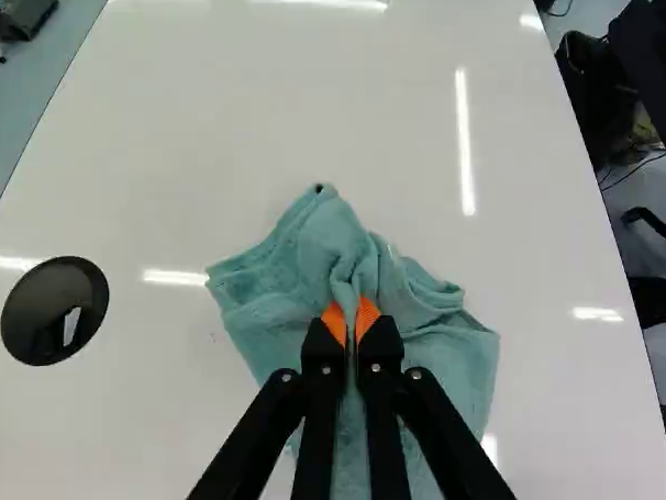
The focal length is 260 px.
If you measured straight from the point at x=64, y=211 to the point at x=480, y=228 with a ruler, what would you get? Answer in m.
Looks like 0.390 m.
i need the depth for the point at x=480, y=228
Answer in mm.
Looks like 245 mm.
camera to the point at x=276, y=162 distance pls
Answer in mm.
Looks like 272 mm.
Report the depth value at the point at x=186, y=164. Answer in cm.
It's roughly 27.1 cm from the lens.
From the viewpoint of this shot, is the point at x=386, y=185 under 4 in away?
no
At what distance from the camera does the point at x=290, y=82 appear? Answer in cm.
Depth: 31.1 cm.
